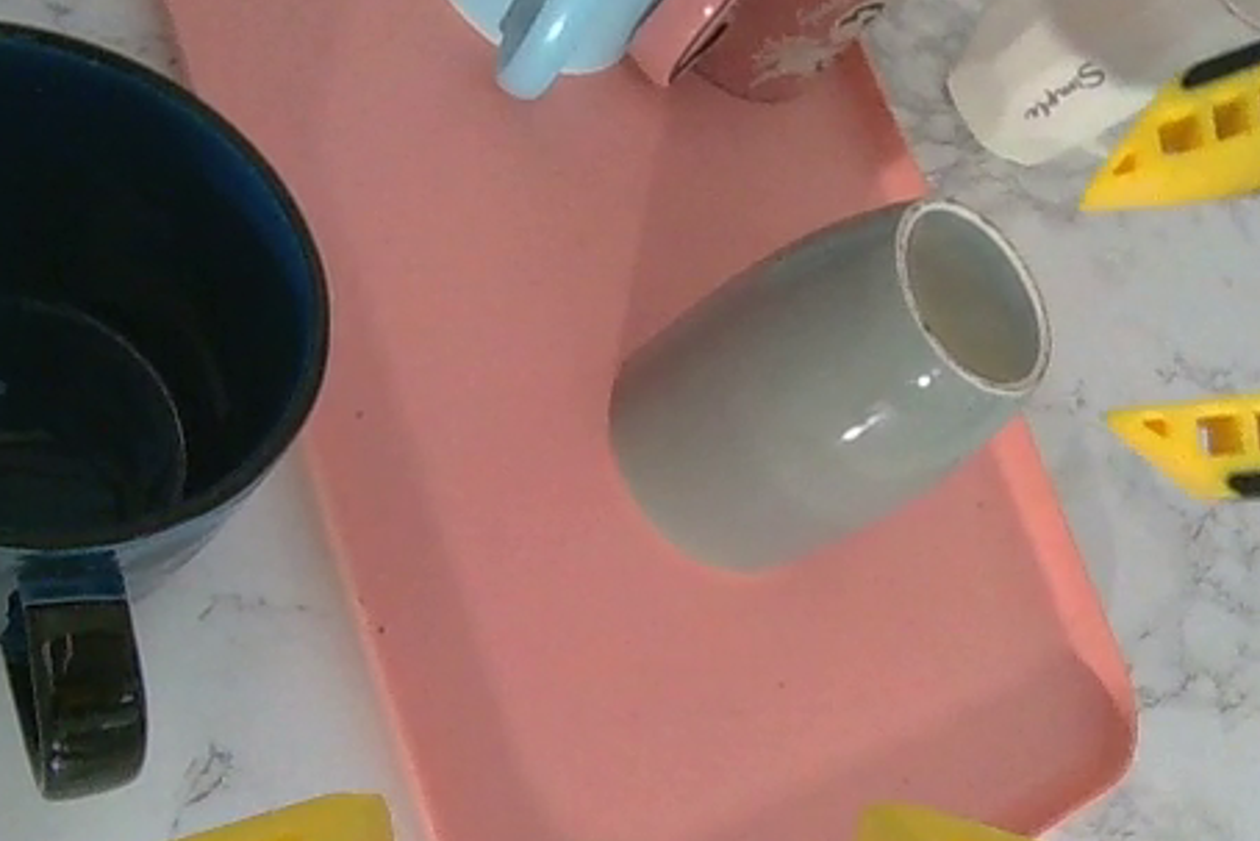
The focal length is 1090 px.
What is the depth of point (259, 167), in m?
0.189
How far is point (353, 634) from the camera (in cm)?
26.1
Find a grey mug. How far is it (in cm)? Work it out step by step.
Pixel: (800, 398)
Opposite edges: (641, 509), (1020, 256)
Size in the image = sqrt((1020 - 641)^2 + (509 - 256)^2) = 456 px
Actual size: about 12.0 cm
Depth = focal length * actual size / size in the image = 1090 * 12.0 / 456 = 28.7 cm
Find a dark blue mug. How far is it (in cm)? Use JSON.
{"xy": [9, 356], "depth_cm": 23.4}
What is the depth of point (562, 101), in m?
0.348
